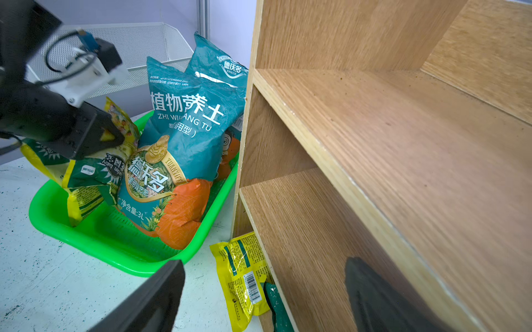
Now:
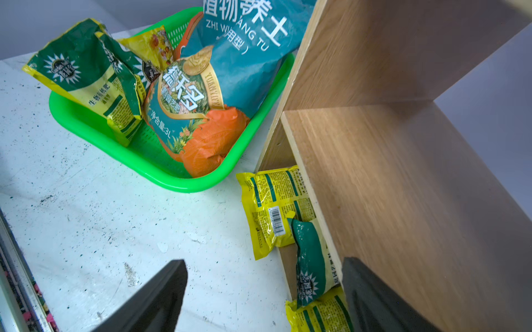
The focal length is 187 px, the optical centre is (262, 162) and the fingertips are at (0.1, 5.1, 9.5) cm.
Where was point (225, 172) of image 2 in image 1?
[203, 237]
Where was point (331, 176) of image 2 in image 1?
[283, 240]
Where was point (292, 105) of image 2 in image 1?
[246, 183]
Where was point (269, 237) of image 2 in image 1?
[247, 307]
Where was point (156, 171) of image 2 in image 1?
[130, 261]
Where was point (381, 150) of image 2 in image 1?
[324, 206]
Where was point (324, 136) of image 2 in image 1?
[276, 204]
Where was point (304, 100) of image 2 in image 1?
[254, 177]
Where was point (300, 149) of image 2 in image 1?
[255, 220]
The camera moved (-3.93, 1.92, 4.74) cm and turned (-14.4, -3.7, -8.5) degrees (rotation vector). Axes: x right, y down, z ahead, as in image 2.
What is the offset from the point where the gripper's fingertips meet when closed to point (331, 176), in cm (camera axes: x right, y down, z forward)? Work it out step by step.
In image 1: (283, 240)
Lens distortion: small
Corrected for the turn = (283, 240) rotated by (14.4, 3.7, 8.5) degrees = (286, 192)
Shift in x = 286 − 331 = -45 px
Pixels from centre = 286 − 262 = 24 px
Depth = (focal length × move right − pixels from centre × move ahead) / shift = (187 × (-3.93) − 24 × 4.74) / (-45) = (-734.91 − 113.76) / (-45) = -848.67 / (-45) = 18.9 cm
Right of the camera = (x − centre x) × depth / focal length = (331 − 262) × 18.9 / 187 = 7.0 cm
Down from the camera = (y − centre y) × depth / focal length = (176 − 162) × 18.9 / 187 = 1.4 cm
From the fingertips = (right, down, depth) − fingertips = (7.0, 1.4, 18.9) − (0.1, 5.1, 9.5) = (6.9, -3.7, 9.4) cm
Is that point where the fingertips would close? no
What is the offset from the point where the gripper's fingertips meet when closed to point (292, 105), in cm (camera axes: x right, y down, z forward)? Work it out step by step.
In image 1: (246, 183)
Lens distortion: small
Corrected for the turn = (246, 183) rotated by (14.4, 3.7, 8.5) degrees = (259, 134)
Shift in x = 259 − 292 = -33 px
Pixels from centre = 259 − 262 = -3 px
Depth = (focal length × move right − pixels from centre × move ahead) / shift = (187 × (-3.93) − (-3) × 4.74) / (-33) = (-734.91 − (-14.22)) / (-33) = -720.69 / (-33) = 21.8 cm
Right of the camera ≈ 3.5 cm
Down from the camera ≈ -6.2 cm
From the fingertips = (right, down, depth) − fingertips = (3.5, -6.2, 21.8) − (0.1, 5.1, 9.5) = (3.4, -11.3, 12.3) cm
Is that point where the fingertips would close? no
